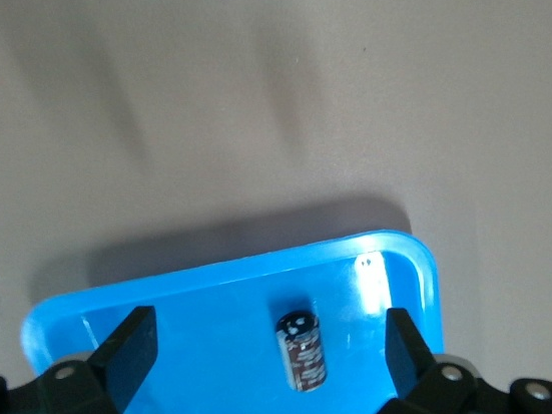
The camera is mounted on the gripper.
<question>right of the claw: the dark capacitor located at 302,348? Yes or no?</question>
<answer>Yes.</answer>
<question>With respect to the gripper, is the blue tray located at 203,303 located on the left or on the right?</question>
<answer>Left.</answer>
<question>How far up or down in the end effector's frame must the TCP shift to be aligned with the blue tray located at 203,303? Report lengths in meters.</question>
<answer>Down by 0.032 meters.</answer>
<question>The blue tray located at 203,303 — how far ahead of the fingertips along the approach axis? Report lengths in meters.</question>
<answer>Roughly 0.105 meters.</answer>
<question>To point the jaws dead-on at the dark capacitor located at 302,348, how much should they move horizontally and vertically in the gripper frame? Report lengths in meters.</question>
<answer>Right by 0.014 meters, down by 0.054 meters.</answer>
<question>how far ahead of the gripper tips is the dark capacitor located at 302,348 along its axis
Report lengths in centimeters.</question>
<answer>Roughly 8.4 centimeters.</answer>
